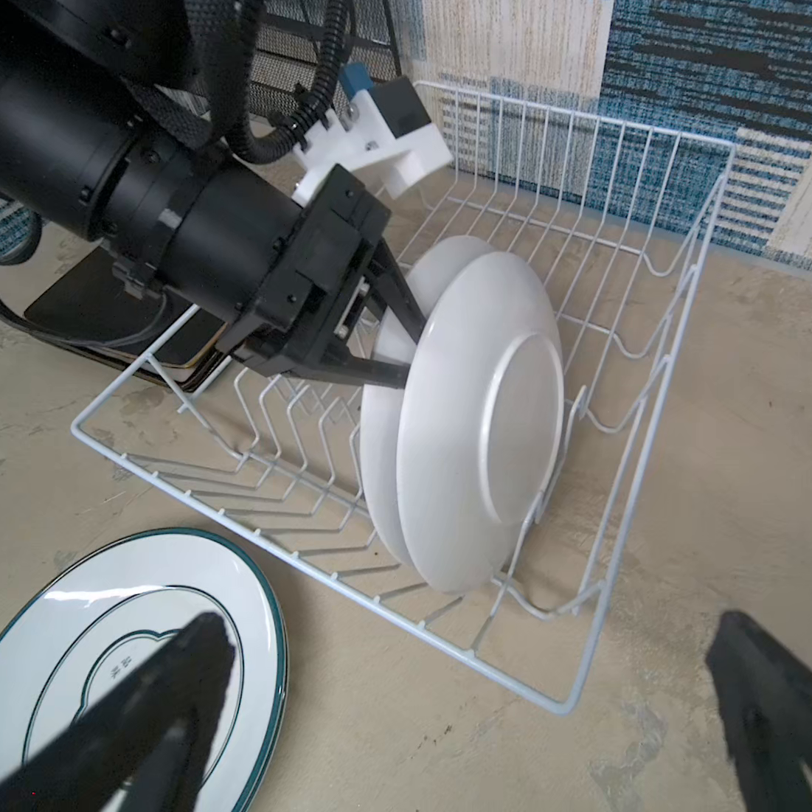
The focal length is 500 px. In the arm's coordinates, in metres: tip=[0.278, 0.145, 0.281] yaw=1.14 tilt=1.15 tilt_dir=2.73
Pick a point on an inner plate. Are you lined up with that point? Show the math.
Inner plate: at (445, 265)
Going straight down, the gripper lands at: (489, 750)
Gap right in the picture ≈ -0.016 m
Gap up in the picture ≈ 0.197 m
Picture right, in the arm's axes = (cos(yaw), sin(yaw)) = (cos(1.14), sin(1.14)) = (0.418, 0.909)
Picture up, in the arm's axes = (-sin(yaw), cos(yaw)) = (-0.909, 0.418)
Move = gap right × picture right + gap up × picture up = -0.016 × (0.418, 0.909) + 0.197 × (-0.909, 0.418) = (-0.186, 0.068) m
Target = tip + move = (0.278, 0.145) + (-0.186, 0.068) = (0.092, 0.213) m
Length of the move = √((-0.186)² + 0.068²) = 0.198 m
Lined up (within 0.02 m)? 0.198 ≥ 0.02, so no
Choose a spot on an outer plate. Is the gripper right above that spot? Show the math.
Outer plate: at (480, 425)
Going straight down, the gripper lands at: (489, 750)
Gap right in the picture ≈ 0.001 m
Gap up in the picture ≈ 0.122 m
Picture right, in the arm's axes = (cos(yaw), sin(yaw)) = (cos(1.14), sin(1.14)) = (0.418, 0.909)
Picture up, in the arm's axes = (-sin(yaw), cos(yaw)) = (-0.909, 0.418)
Move = gap right × picture right + gap up × picture up = 0.001 × (0.418, 0.909) + 0.122 × (-0.909, 0.418) = (-0.110, 0.052) m
Target = tip + move = (0.278, 0.145) + (-0.110, 0.052) = (0.168, 0.197) m
Length of the move = √((-0.110)² + 0.052²) = 0.122 m
Lined up (within 0.02 m)? 0.122 ≥ 0.02, so no
